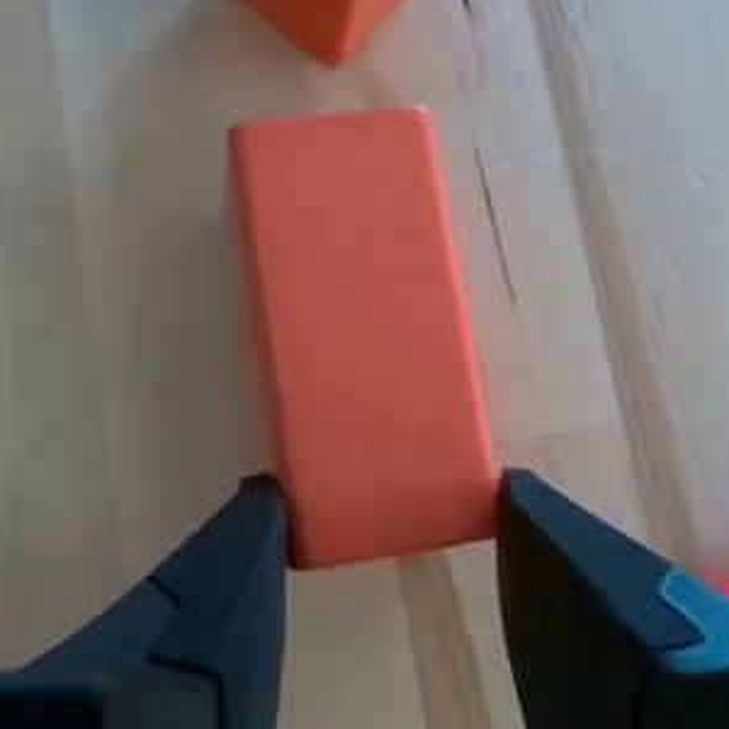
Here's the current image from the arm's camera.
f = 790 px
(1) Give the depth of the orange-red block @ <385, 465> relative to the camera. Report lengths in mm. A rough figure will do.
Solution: approx. 100 mm
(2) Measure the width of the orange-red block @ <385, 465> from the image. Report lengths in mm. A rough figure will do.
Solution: approx. 28 mm
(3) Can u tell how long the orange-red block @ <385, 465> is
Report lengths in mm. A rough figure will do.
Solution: approx. 59 mm
